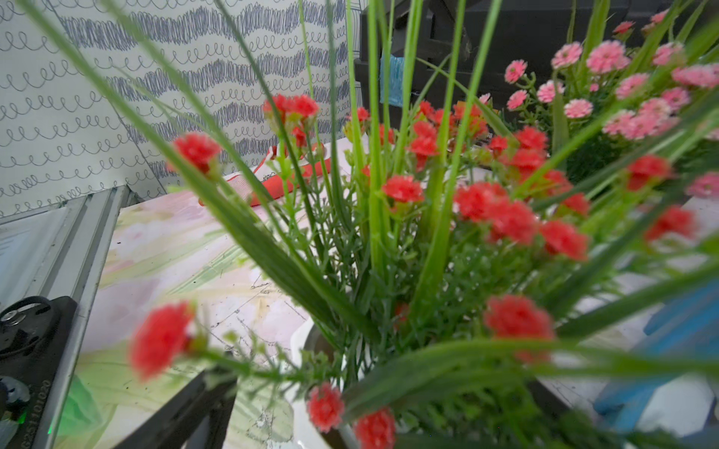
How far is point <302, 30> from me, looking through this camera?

about 39.1 cm

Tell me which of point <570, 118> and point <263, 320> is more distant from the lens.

point <263, 320>

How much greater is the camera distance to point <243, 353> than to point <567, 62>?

about 5.6 cm

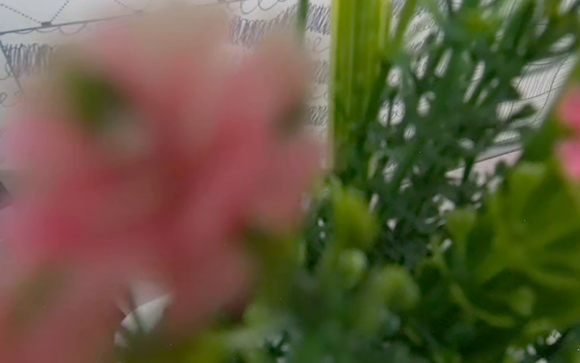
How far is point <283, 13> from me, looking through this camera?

about 46.3 cm

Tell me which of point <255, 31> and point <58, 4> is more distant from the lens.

point <255, 31>

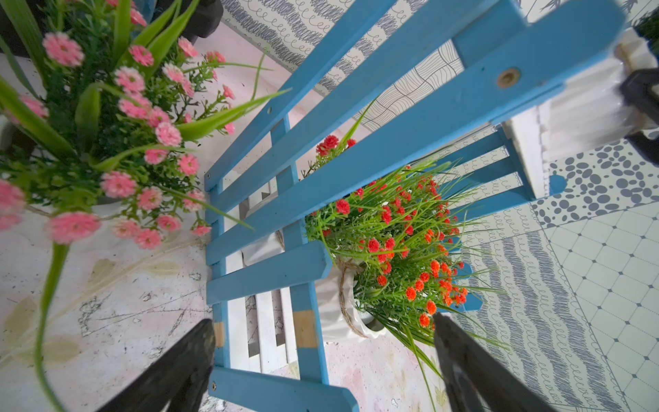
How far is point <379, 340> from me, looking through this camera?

about 39.4 cm

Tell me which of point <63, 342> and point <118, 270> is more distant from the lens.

point <118, 270>

